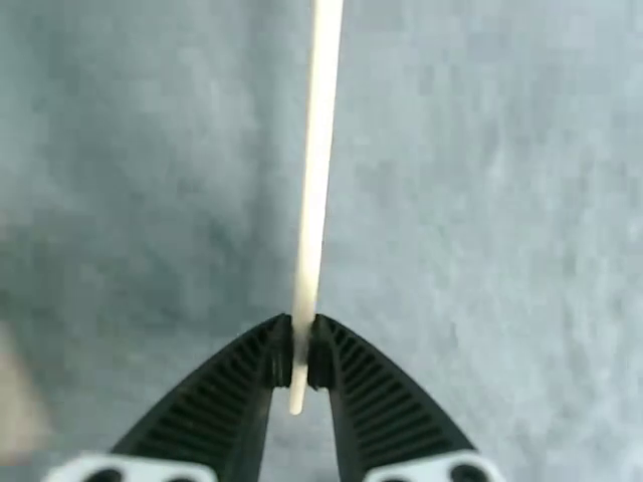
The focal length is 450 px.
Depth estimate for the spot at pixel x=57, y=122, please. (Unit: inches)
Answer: Roughly 5.3 in from the viewpoint.
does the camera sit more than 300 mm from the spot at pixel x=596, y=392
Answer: No.
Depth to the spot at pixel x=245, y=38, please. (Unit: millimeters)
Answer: I'd estimate 123 mm.
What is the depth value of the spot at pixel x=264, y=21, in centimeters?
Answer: Looks like 12.2 cm.
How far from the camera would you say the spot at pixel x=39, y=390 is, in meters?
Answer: 0.159 m or so.
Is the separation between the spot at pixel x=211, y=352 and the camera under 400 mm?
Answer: Yes.
